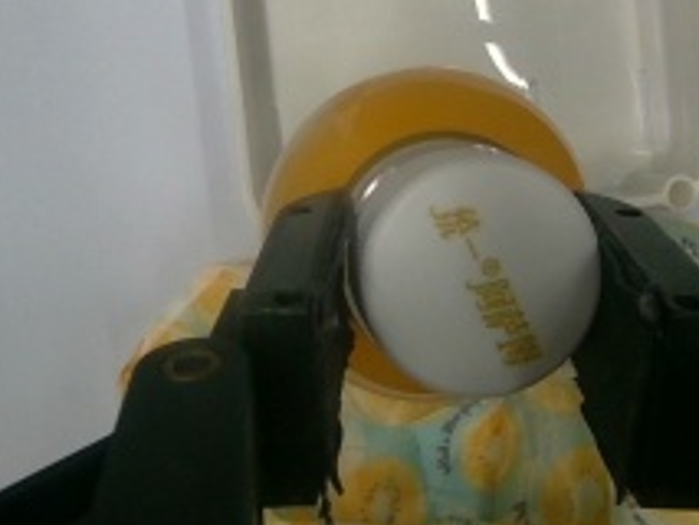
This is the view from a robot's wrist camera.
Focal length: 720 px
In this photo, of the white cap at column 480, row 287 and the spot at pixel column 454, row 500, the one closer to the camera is the white cap at column 480, row 287.
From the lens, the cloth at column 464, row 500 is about 338 millimetres away.
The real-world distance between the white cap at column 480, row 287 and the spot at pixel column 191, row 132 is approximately 243 millimetres.
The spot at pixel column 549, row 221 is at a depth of 89 millimetres.
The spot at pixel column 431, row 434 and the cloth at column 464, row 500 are 35 millimetres apart.
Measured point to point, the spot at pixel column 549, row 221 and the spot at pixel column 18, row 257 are 277 millimetres apart.
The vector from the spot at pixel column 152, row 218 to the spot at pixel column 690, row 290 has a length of 267 millimetres.
